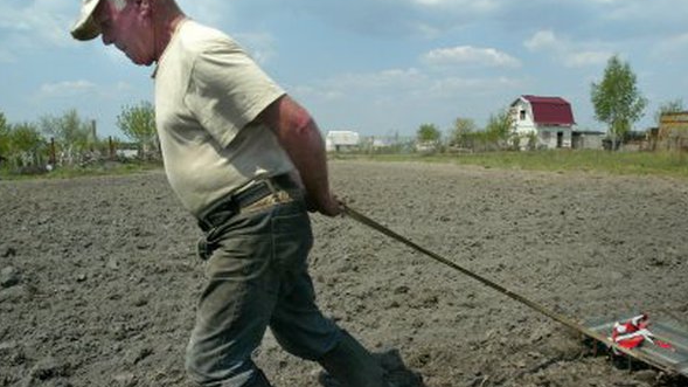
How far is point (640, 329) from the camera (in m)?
3.945
